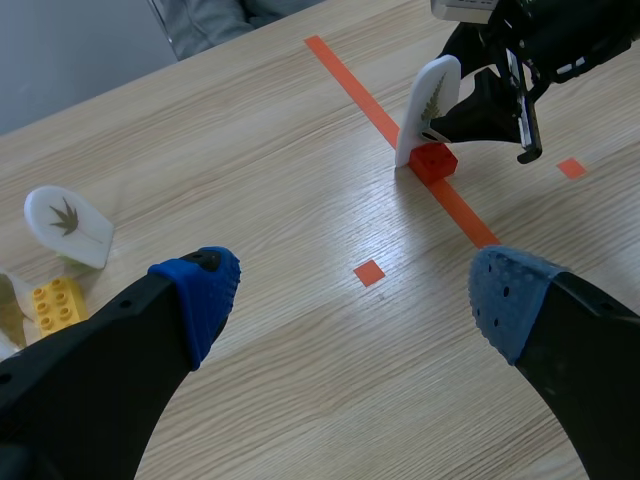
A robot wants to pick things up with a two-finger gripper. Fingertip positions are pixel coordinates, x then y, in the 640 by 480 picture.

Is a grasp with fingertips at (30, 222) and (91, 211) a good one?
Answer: Yes

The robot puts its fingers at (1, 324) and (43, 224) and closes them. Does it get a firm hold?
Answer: No

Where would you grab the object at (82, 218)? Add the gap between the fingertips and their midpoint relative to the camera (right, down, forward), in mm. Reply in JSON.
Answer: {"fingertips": [[42, 266], [80, 178]], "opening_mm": 83, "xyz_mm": [-209, -23, 313]}

